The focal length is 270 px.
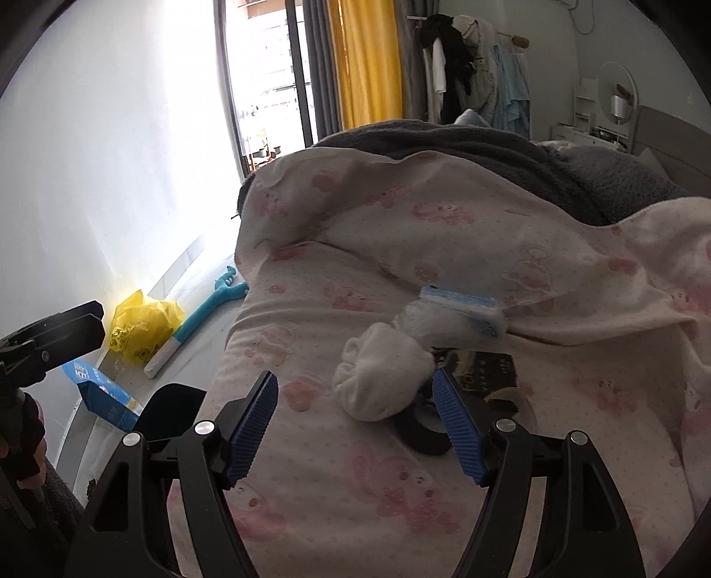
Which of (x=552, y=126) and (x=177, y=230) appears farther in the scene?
(x=552, y=126)

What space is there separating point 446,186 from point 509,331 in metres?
0.173

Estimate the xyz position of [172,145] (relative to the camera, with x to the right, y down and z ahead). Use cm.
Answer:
(-103.3, -87.6, 110.1)

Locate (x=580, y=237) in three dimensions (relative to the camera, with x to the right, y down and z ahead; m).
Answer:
(0.215, -0.060, 0.190)

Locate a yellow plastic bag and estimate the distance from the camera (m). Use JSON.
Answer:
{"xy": [142, 325], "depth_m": 0.769}

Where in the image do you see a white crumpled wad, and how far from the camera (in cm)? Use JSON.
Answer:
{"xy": [382, 378], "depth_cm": 14.9}

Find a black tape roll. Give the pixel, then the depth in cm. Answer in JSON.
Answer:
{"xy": [422, 434], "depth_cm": 14.8}

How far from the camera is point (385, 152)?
31.3 centimetres

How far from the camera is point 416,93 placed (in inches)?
52.11

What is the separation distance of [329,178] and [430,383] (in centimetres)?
25.6

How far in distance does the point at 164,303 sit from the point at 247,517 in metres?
1.018

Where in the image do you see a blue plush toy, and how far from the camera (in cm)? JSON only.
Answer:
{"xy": [200, 316], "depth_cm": 95.4}

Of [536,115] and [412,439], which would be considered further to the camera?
[536,115]

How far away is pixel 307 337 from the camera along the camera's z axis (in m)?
0.239

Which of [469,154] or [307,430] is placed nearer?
[307,430]

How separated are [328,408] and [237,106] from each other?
2.453 metres

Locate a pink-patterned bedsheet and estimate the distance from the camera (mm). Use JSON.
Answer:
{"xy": [356, 489], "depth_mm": 131}

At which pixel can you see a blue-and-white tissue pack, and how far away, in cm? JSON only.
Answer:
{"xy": [458, 311], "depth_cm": 19.6}

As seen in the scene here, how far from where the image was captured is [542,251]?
0.197 meters

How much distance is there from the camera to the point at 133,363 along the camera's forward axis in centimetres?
76.6

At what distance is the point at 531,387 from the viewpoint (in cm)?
18.0

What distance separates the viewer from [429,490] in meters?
0.127

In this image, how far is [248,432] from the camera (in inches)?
3.11
